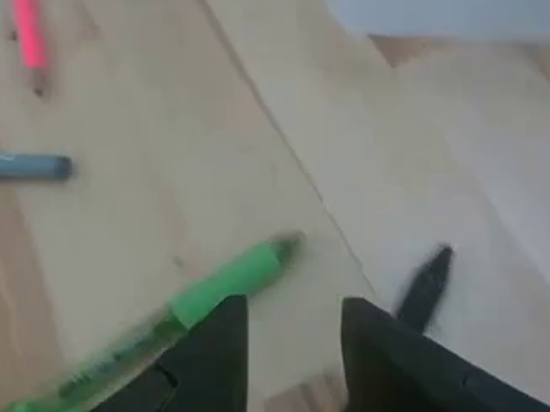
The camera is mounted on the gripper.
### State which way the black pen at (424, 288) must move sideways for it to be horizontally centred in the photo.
left

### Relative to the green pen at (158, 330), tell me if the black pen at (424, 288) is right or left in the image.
right

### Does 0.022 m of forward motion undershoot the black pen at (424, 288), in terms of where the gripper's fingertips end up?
yes

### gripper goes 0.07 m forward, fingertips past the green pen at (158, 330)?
yes

